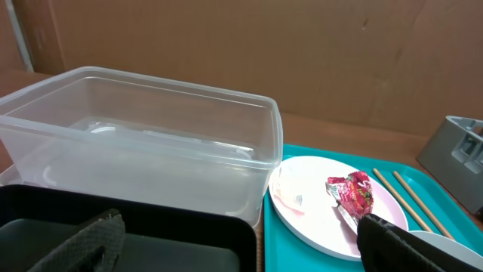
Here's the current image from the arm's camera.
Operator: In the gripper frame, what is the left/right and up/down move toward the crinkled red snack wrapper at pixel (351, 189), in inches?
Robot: right: 6.0, down: 5.6
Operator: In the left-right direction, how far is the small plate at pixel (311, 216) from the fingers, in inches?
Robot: right: 3.6
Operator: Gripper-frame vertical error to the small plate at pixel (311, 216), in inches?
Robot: down: 6.4
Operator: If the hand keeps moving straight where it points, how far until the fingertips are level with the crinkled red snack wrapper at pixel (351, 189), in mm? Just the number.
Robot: 204
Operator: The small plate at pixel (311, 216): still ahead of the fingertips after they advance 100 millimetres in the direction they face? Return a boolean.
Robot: true
